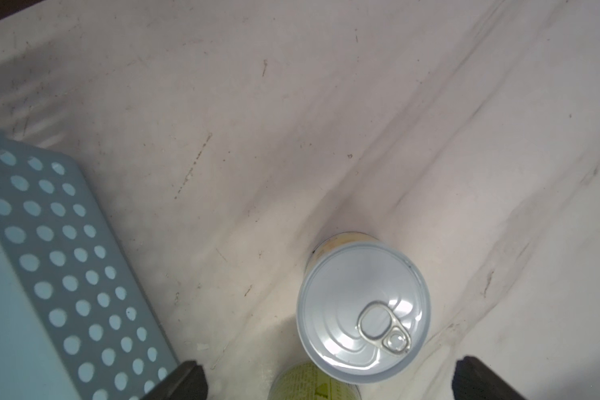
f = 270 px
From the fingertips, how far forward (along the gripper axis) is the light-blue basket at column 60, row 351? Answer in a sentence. The gripper's remaining advance to be level with the light-blue basket at column 60, row 351 is 2.5 centimeters.
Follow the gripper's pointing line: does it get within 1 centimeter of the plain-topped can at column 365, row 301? Nope
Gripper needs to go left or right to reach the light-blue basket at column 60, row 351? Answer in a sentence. For alignment with the light-blue basket at column 60, row 351, the direction of travel is left.
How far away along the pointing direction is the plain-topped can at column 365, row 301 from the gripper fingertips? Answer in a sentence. Depth-wise, along the approach, the plain-topped can at column 365, row 301 lies in front of the fingers by 5.5 centimeters.
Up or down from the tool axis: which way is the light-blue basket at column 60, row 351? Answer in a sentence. In the gripper frame, the vertical direction toward the light-blue basket at column 60, row 351 is down.
